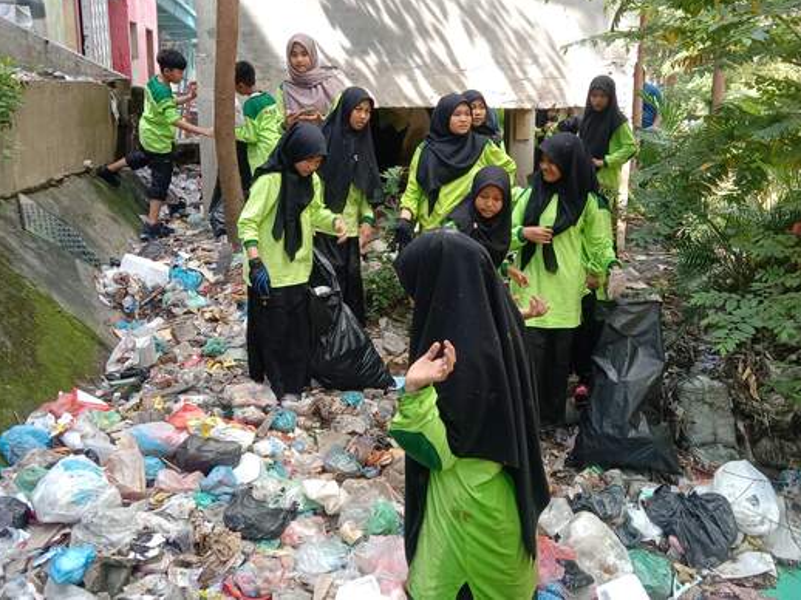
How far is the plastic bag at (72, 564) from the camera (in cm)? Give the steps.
Opposite edges: (48, 562), (94, 561)
True size: about 15.5 cm
Size in the image = sqrt((94 - 48)^2 + (562 - 561)^2) = 46 px
Focal length: about 830 px
Depth = focal length * true size / size in the image = 830 * 15.5 / 46 = 279.7 cm
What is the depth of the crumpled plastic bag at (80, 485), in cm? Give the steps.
Opposite edges: (31, 506), (106, 475)
True size: about 30.4 cm
Size in the image = sqrt((106 - 31)^2 + (506 - 475)^2) = 81 px
Depth = focal length * true size / size in the image = 830 * 30.4 / 81 = 311.5 cm
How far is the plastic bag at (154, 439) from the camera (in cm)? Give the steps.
Opposite edges: (131, 434), (187, 434)
True size: about 25.2 cm
Size in the image = 187 - 131 = 56 px
Depth = focal length * true size / size in the image = 830 * 25.2 / 56 = 373.5 cm
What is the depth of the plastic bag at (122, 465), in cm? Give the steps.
Opposite edges: (116, 433), (139, 499)
True size: about 28.9 cm
Size in the image = sqrt((139 - 116)^2 + (499 - 433)^2) = 70 px
Depth = focal length * true size / size in the image = 830 * 28.9 / 70 = 342.7 cm
